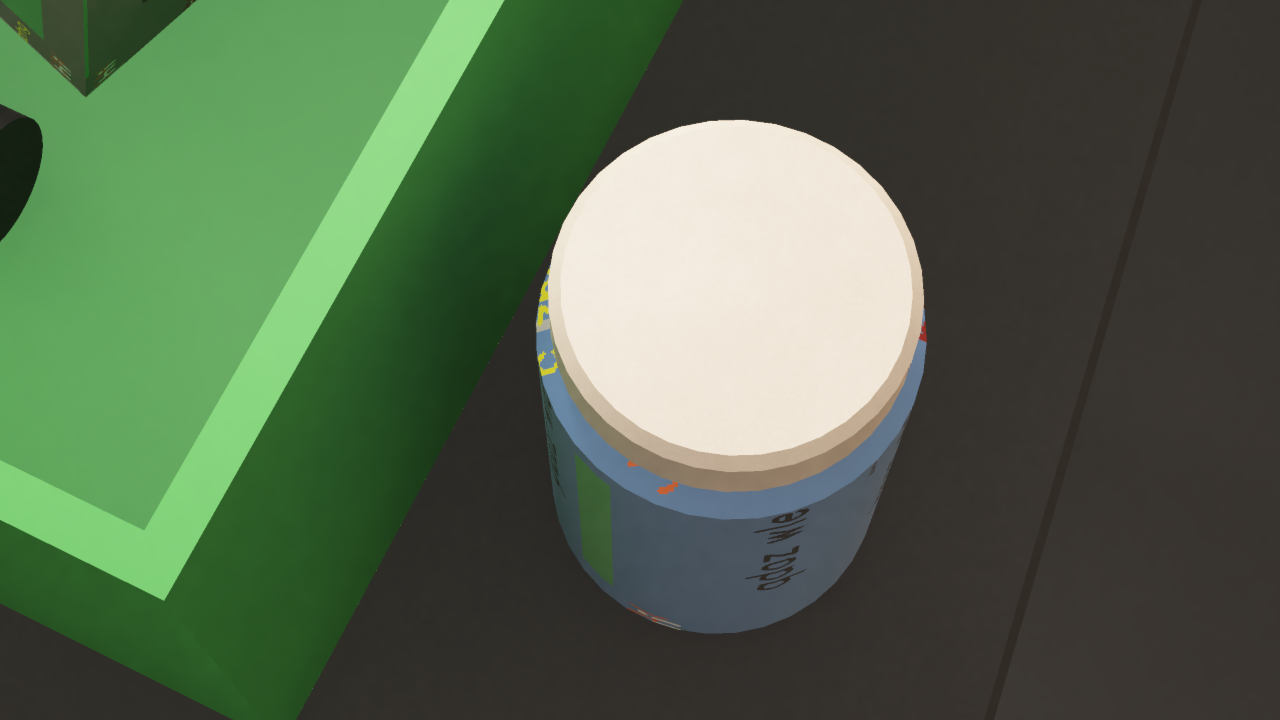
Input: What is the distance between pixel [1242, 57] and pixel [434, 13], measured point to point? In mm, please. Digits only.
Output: 867
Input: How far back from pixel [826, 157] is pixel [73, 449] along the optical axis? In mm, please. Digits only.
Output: 95
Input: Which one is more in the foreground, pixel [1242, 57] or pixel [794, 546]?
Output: pixel [794, 546]
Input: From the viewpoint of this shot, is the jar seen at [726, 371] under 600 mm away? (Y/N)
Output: Y
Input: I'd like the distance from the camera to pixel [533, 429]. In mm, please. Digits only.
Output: 468
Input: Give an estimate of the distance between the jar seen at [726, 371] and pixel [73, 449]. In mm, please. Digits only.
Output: 166
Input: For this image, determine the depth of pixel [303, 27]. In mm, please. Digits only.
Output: 494
